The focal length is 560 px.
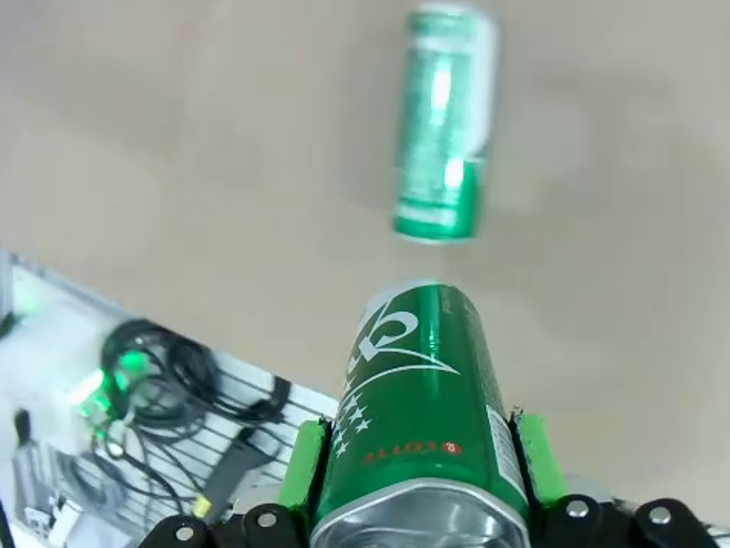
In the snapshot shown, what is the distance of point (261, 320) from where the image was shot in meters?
0.42

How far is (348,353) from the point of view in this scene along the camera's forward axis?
0.41 meters

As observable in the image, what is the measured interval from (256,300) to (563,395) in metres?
0.23

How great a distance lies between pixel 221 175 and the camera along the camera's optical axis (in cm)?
39.5

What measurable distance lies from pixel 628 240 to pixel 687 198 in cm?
4.8

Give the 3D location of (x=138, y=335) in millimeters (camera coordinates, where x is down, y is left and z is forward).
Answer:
(70, 263, 611)

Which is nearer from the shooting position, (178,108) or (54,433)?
(178,108)

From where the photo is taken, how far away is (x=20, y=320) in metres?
0.70

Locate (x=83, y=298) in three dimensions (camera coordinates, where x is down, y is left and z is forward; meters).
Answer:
(0.029, 0.348, 0.631)

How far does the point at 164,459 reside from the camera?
2.104 ft

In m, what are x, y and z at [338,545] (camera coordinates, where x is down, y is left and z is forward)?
(0.055, 0.006, 0.105)

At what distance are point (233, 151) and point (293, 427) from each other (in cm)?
31.9

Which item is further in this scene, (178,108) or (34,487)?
(34,487)

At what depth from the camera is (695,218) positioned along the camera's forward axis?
1.024ft

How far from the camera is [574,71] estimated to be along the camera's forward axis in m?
0.31

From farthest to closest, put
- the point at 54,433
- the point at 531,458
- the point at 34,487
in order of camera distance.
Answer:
the point at 34,487
the point at 54,433
the point at 531,458

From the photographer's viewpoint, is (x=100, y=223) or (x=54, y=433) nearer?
(x=100, y=223)

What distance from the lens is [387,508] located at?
4.07 inches

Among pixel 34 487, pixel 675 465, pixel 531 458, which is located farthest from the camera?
pixel 34 487

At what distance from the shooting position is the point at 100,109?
41.0 centimetres

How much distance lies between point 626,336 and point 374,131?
0.22m

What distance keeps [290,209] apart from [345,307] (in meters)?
0.08
